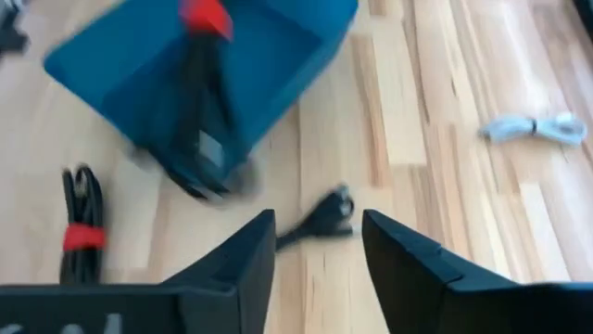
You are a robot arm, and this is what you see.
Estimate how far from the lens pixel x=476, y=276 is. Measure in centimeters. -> Approximately 6.1 cm.
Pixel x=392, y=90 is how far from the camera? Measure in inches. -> Approximately 13.7 in.
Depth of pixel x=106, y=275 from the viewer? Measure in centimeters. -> Approximately 26.2 cm.
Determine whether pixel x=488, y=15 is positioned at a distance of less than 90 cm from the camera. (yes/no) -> Yes.
